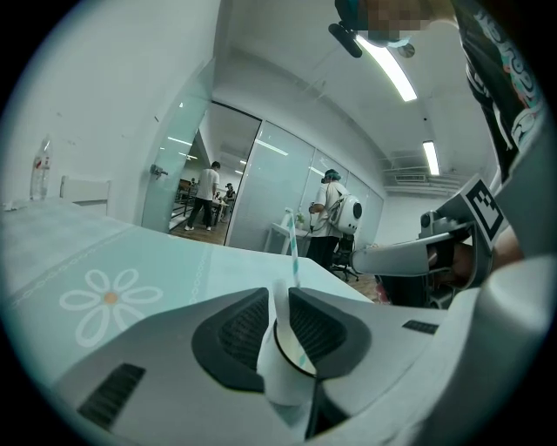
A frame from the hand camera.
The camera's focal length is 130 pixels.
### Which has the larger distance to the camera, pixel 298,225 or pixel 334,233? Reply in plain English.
Between pixel 334,233 and pixel 298,225, the one that lies farther from the camera is pixel 298,225.

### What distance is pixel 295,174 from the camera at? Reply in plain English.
Looking through the camera, pixel 295,174 is about 2.15 meters away.

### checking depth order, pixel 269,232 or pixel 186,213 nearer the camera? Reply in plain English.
When pixel 269,232 and pixel 186,213 are compared by distance to the camera, the closer is pixel 269,232.

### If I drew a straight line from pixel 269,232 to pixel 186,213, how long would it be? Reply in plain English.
The Euclidean distance from pixel 269,232 to pixel 186,213 measures 2.95 meters.

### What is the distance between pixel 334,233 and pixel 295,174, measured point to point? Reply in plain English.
The distance separating pixel 334,233 and pixel 295,174 is roughly 1.25 meters.

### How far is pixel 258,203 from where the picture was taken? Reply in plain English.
The photo places pixel 258,203 at a depth of 1.99 meters.

